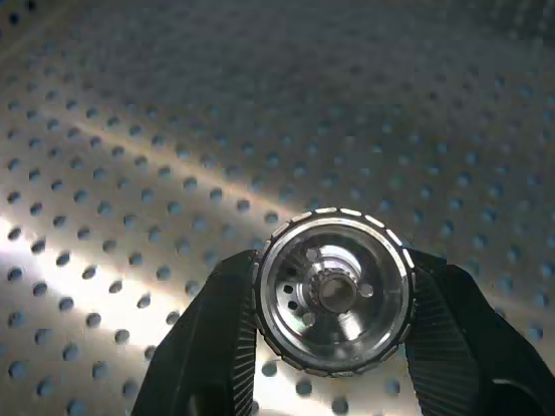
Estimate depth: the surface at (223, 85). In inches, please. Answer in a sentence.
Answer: In this image, the depth of the surface at (223, 85) is roughly 10.2 inches.
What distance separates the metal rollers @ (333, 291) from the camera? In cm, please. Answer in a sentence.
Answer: From the lens, the metal rollers @ (333, 291) is about 8.4 centimetres away.
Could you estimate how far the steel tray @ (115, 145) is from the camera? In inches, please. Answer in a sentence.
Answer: The z-distance from the camera to the steel tray @ (115, 145) is 9.3 inches.
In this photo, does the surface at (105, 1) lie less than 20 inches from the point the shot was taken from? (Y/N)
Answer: Y
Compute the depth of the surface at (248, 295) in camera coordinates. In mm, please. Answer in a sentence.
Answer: The depth of the surface at (248, 295) is 81 millimetres.
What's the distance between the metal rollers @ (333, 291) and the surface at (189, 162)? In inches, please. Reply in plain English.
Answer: Straight-line distance, the metal rollers @ (333, 291) to the surface at (189, 162): 6.5 inches.
